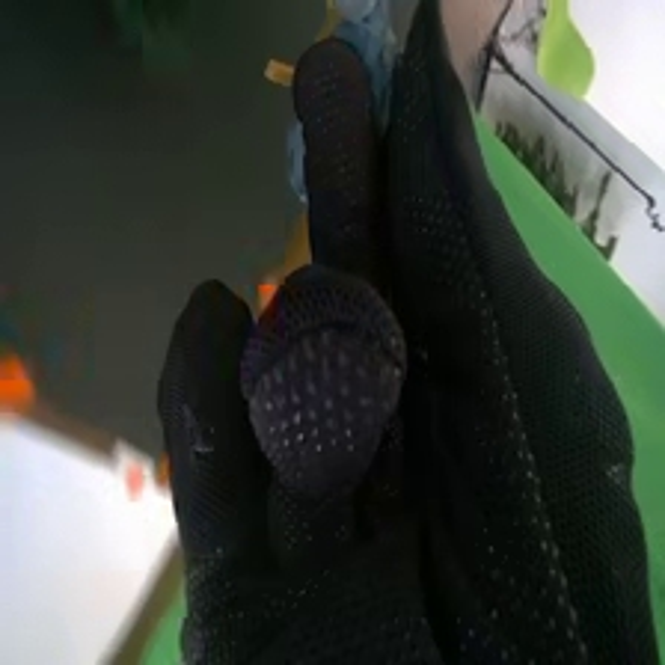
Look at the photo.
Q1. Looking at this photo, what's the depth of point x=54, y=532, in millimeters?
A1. 208 mm

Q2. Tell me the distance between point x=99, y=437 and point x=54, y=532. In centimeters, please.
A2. 4.4 cm

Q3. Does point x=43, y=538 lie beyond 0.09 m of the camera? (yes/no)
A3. yes

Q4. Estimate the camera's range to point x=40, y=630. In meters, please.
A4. 0.228 m

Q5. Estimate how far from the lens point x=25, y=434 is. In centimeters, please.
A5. 17.0 cm

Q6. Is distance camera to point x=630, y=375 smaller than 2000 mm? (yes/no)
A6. yes

